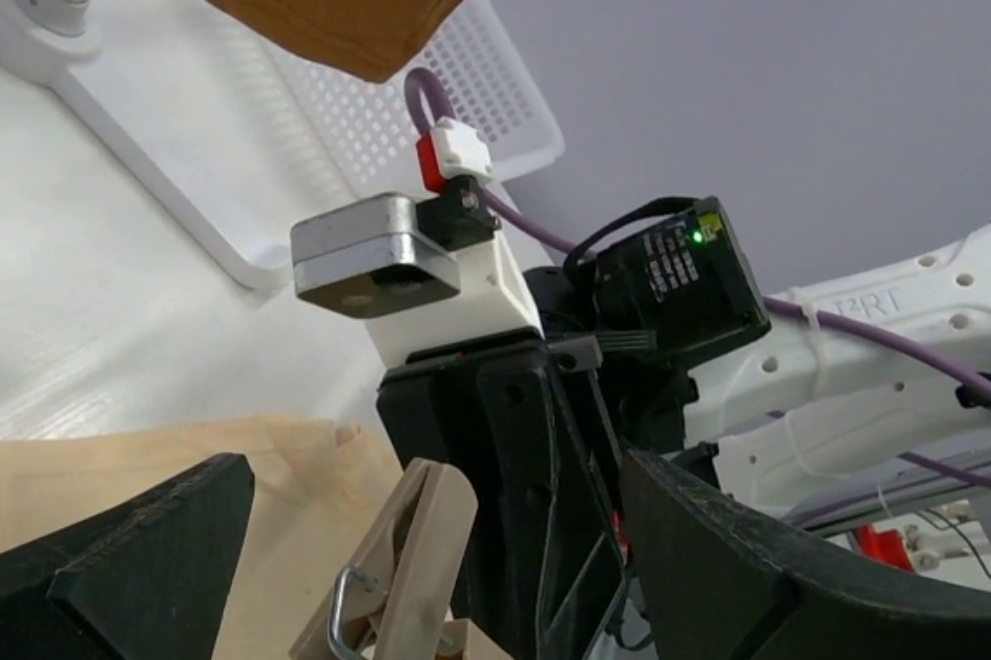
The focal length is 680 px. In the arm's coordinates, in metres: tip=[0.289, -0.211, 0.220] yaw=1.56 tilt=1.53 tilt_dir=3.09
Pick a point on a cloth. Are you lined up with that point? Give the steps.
Cloth: at (361, 18)
Where the gripper would land if lowered straight down: (397, 479)
Gap right in the image ≈ -0.027 m
Gap up in the image ≈ 0.184 m
Image right, in the arm's axes = (cos(yaw), sin(yaw)) = (cos(1.56), sin(1.56)) = (0.011, 1.000)
Image up, in the arm's axes = (-sin(yaw), cos(yaw)) = (-1.000, 0.011)
Move = gap right × image right + gap up × image up = -0.027 × (0.011, 1.000) + 0.184 × (-1.000, 0.011) = (-0.184, -0.025) m
New position = tip + move = (0.289, -0.211) + (-0.184, -0.025) = (0.105, -0.236) m
Distance to move = √((-0.184)² + (-0.025)²) = 0.186 m
Lined up (within 0.02 m)? 0.186 ≥ 0.02, so no
